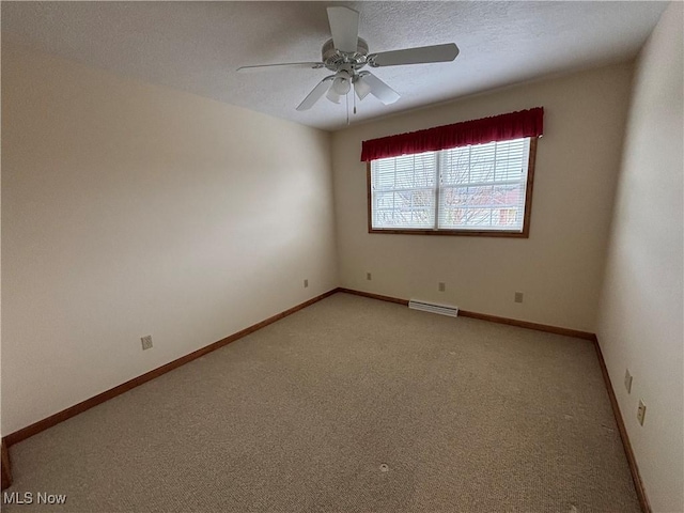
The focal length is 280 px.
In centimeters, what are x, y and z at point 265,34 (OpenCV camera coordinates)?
(-45, -130, 167)

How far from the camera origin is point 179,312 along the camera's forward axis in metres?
2.53

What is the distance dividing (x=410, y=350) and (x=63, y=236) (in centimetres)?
279

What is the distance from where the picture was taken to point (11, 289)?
5.57 feet

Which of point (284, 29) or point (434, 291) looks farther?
point (434, 291)

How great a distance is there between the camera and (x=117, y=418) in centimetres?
192

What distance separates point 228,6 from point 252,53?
0.44 metres

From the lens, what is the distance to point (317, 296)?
4098 millimetres

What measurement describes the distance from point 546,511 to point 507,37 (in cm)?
257

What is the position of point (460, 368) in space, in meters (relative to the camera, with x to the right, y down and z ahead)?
(0.97, 0.92, 2.33)

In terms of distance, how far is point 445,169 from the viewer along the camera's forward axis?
321cm

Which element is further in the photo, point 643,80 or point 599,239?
point 599,239

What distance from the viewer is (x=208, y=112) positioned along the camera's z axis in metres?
2.59

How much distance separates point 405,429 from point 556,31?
8.56 ft

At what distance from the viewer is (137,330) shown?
227 centimetres

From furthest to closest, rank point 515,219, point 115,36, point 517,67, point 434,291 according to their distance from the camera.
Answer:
1. point 434,291
2. point 515,219
3. point 517,67
4. point 115,36

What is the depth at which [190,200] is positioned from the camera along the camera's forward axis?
8.33ft

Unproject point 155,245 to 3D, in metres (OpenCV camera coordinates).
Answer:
(-1.54, -0.09, 2.34)

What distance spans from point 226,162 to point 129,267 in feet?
4.15

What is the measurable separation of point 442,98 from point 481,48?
100 centimetres

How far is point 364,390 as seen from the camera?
2098 millimetres

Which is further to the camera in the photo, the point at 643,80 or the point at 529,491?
the point at 643,80

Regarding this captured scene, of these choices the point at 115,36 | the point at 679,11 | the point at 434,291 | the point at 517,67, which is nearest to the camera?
the point at 679,11
